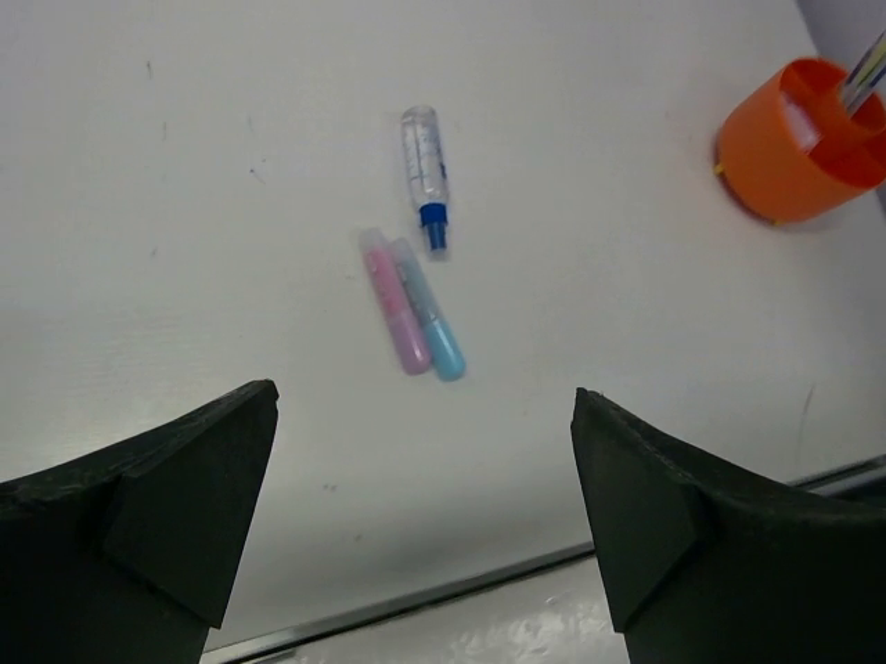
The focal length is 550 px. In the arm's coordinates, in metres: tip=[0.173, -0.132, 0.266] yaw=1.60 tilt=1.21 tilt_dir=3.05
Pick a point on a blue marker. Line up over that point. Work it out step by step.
Blue marker: pixel (447, 358)
Going straight down, the gripper lands at: (321, 463)
Offset right in the image ≈ 0.087 m
Offset up in the image ≈ 0.080 m
Image right, in the arm's axes = (cos(yaw), sin(yaw)) = (cos(1.60), sin(1.60)) = (-0.029, 1.000)
Image up, in the arm's axes = (-sin(yaw), cos(yaw)) = (-1.000, -0.029)
Move = offset right × image right + offset up × image up = 0.087 × (-0.029, 1.000) + 0.080 × (-1.000, -0.029) = (-0.083, 0.085) m
Goal = tip + move = (0.173, -0.132) + (-0.083, 0.085) = (0.090, -0.047) m
Length of the move = √((-0.083)² + 0.085²) = 0.119 m
Lined up already (within 0.02 m)? 0.119 ≥ 0.02, so no
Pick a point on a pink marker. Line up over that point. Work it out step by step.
Pink marker: pixel (410, 345)
Going straight down, the gripper lands at: (321, 463)
Offset right in the image ≈ 0.058 m
Offset up in the image ≈ 0.089 m
Image right, in the arm's axes = (cos(yaw), sin(yaw)) = (cos(1.60), sin(1.60)) = (-0.029, 1.000)
Image up, in the arm's axes = (-sin(yaw), cos(yaw)) = (-1.000, -0.029)
Move = offset right × image right + offset up × image up = 0.058 × (-0.029, 1.000) + 0.089 × (-1.000, -0.029) = (-0.091, 0.055) m
Goal = tip + move = (0.173, -0.132) + (-0.091, 0.055) = (0.082, -0.077) m
Length of the move = √((-0.091)² + 0.055²) = 0.106 m
Lined up already (within 0.02 m)? 0.106 ≥ 0.02, so no
